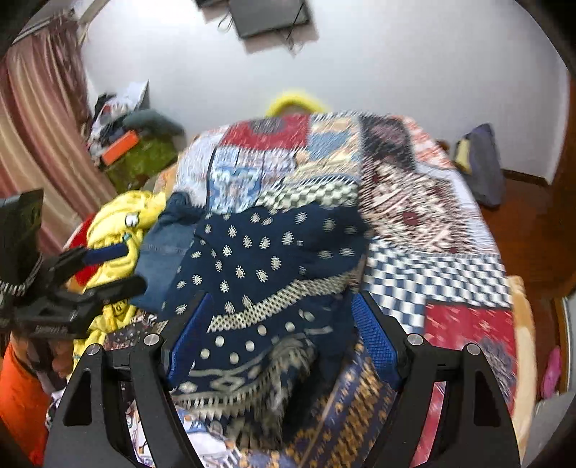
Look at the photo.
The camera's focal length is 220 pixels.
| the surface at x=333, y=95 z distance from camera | 103.6 centimetres. |
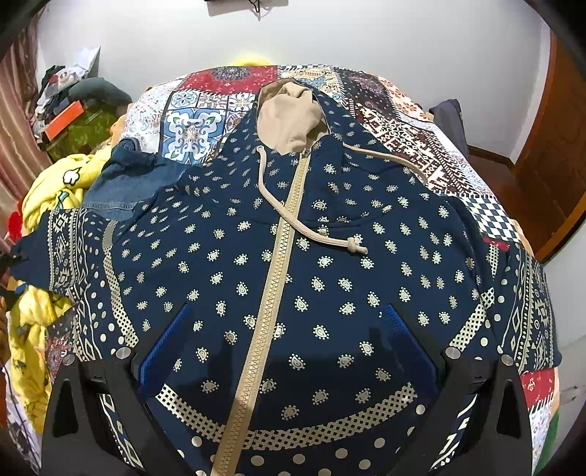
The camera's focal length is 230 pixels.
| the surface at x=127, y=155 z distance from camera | 30.5 centimetres. |
